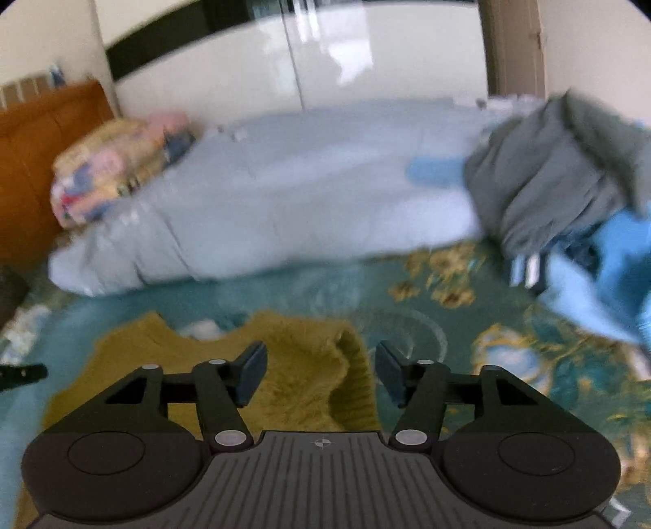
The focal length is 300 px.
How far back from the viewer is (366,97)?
1358 mm

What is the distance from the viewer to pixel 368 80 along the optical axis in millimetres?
1303

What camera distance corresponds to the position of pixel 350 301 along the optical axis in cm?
31.9

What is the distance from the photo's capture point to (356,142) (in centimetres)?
53.1

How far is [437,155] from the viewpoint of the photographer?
1.389 feet

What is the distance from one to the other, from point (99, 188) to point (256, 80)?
981 millimetres

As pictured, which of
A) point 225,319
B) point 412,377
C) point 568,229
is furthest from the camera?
point 225,319

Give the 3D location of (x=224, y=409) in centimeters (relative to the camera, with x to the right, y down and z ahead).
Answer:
(-2.4, 3.2, 6.8)

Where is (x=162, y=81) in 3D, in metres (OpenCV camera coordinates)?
(-0.888, -1.096, 1.261)

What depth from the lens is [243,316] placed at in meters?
0.337

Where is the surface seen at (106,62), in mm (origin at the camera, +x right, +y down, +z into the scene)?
(-1299, -1301, 1132)

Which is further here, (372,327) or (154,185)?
(154,185)

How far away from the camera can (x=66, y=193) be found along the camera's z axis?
763 mm

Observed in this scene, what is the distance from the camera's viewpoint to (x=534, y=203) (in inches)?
9.38

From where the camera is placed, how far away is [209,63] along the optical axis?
1231mm

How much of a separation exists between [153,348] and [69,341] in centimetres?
25.0

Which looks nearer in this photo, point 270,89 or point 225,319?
point 225,319

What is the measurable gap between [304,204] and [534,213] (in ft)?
0.900

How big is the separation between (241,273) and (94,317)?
11.27 inches

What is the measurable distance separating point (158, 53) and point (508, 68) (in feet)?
9.908

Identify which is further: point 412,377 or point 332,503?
point 412,377

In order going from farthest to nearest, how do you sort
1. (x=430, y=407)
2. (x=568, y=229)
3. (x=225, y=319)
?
(x=225, y=319) → (x=568, y=229) → (x=430, y=407)

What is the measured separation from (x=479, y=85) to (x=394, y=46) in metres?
0.509
